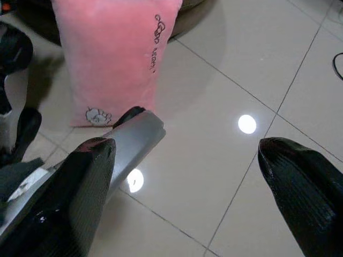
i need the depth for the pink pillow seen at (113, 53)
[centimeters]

Approximately 48.1 centimeters.

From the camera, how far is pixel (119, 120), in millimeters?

It's about 404 millimeters away.

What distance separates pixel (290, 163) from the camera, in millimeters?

Maybe 76 millimeters.

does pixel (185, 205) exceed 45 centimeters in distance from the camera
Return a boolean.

true

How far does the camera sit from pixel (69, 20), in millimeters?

429 millimeters or so.

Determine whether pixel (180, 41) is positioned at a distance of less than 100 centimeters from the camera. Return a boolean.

true

